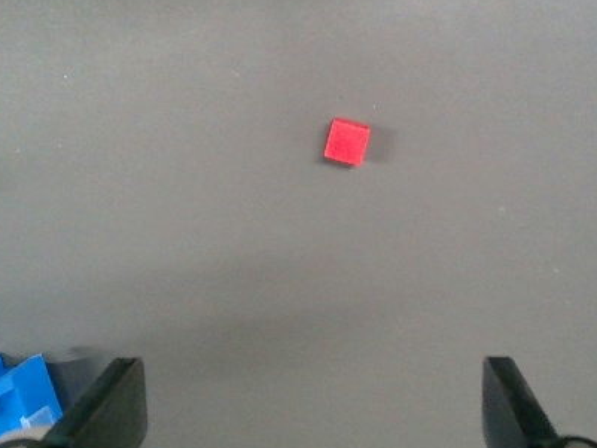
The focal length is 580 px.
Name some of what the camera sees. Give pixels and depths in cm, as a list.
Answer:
- red cube [349, 142]: 54.5 cm

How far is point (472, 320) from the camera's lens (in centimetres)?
59.9

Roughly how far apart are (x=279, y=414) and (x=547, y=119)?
41.9cm

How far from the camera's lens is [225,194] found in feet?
1.944

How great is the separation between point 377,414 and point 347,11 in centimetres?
42.3

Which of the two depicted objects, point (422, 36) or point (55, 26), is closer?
point (422, 36)

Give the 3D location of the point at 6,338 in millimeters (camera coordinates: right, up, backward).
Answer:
(-315, -123, -657)

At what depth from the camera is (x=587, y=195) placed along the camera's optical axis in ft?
1.822

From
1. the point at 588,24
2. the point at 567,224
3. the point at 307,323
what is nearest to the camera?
the point at 588,24

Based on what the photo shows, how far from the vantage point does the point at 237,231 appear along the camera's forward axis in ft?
1.971

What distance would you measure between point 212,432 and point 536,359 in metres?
0.360

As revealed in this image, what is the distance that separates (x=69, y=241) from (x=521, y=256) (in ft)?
1.538

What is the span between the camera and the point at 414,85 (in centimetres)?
54.6

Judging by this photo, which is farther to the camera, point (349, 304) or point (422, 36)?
point (349, 304)

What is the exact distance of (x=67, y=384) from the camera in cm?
66.4

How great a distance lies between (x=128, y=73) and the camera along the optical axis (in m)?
0.573

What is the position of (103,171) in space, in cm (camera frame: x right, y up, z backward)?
(-19.8, 5.4, -60.0)

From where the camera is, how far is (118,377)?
5.73 inches
